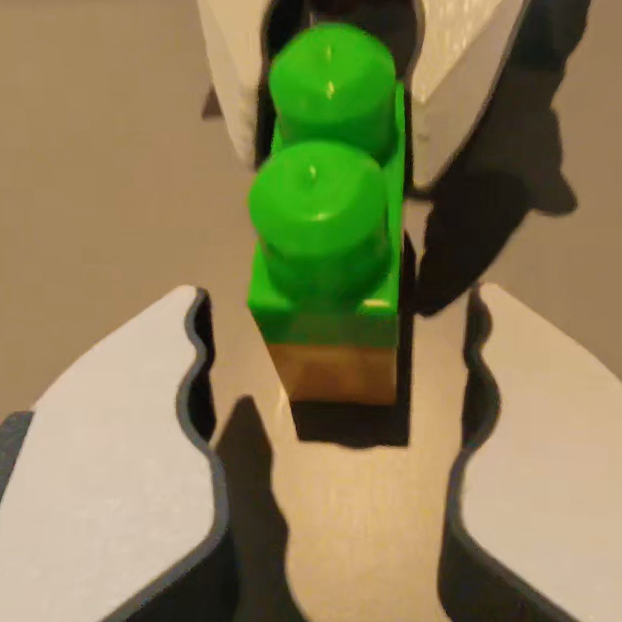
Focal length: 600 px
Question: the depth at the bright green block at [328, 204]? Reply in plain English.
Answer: The bright green block at [328, 204] sits about 4.4 in away.

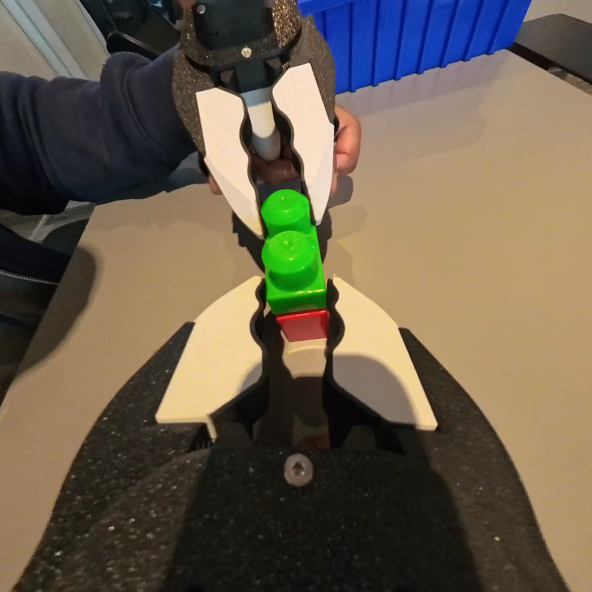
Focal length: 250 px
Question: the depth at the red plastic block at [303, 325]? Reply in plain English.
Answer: The red plastic block at [303, 325] sits about 6.0 in away.

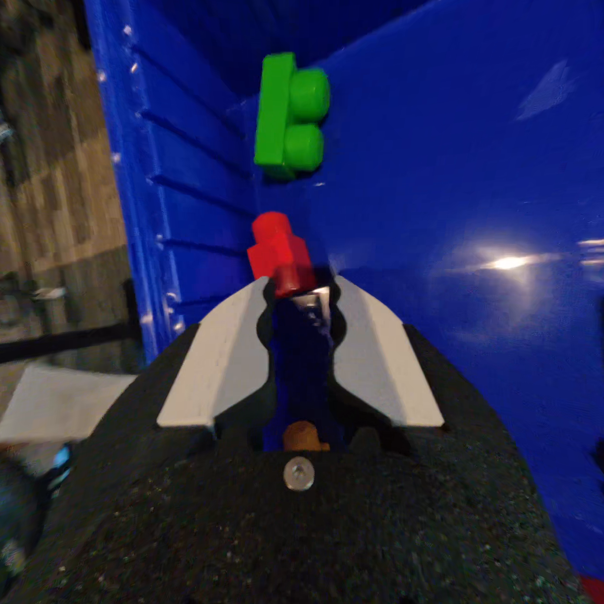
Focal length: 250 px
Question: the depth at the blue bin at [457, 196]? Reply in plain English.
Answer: The blue bin at [457, 196] sits about 6.0 in away.

